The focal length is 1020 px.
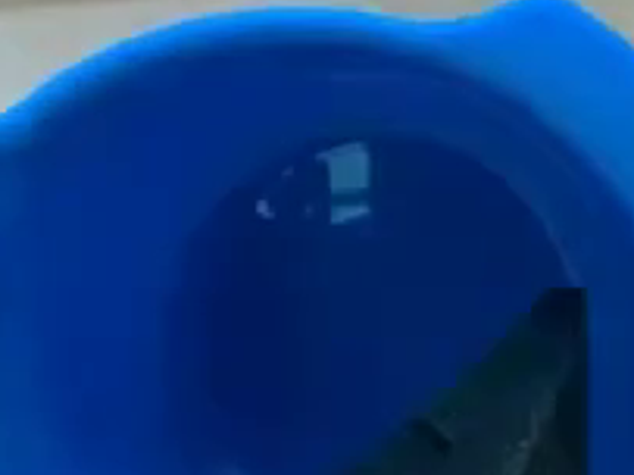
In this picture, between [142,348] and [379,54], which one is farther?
[142,348]

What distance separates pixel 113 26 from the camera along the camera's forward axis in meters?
0.140

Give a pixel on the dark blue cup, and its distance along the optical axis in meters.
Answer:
(285, 307), 0.131 meters

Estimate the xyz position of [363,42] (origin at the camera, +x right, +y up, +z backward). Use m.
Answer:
(0.004, 0.017, -0.092)

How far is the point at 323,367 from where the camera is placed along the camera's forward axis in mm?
132

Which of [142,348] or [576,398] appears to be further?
[142,348]

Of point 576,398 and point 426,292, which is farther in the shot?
point 426,292

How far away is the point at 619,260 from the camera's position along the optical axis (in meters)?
0.098

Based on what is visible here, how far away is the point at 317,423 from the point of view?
13.4 centimetres

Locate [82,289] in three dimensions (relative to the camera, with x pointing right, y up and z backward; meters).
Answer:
(-0.022, -0.005, -0.110)

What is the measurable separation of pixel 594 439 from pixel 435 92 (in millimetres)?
39

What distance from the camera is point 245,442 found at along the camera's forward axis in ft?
0.438

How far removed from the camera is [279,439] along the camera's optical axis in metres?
0.135

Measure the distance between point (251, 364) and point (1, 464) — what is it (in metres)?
0.036

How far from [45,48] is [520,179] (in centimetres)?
6.5

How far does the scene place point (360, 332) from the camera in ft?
0.428

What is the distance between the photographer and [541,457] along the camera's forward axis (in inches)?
2.73
